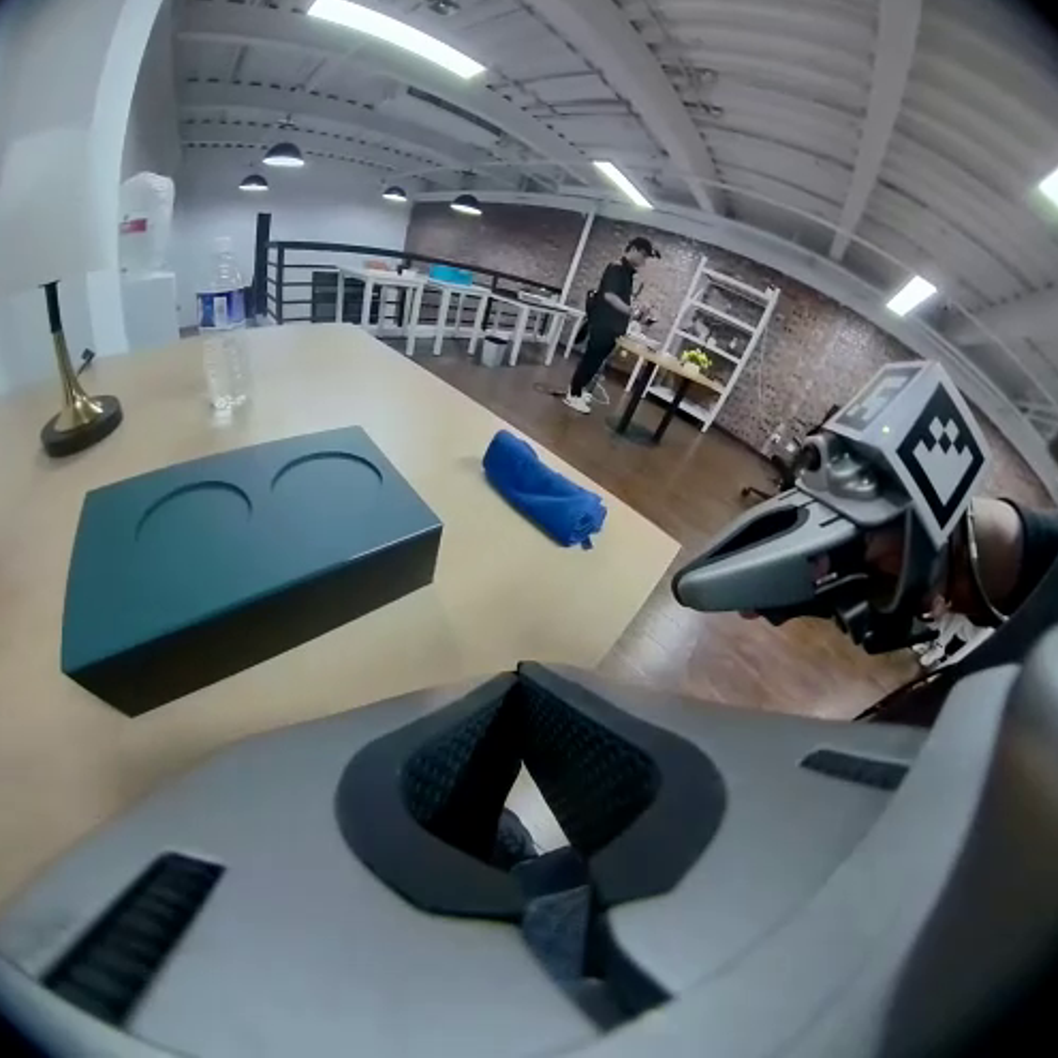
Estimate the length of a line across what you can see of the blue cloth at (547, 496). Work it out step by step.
True size ~ 15.4 cm
Endpoints: (486, 451), (594, 531)
Size in pixels = sqrt((594 - 486)**2 + (531 - 451)**2) = 134 px
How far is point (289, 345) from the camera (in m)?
0.579
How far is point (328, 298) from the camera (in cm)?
289.5
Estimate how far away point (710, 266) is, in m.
3.294
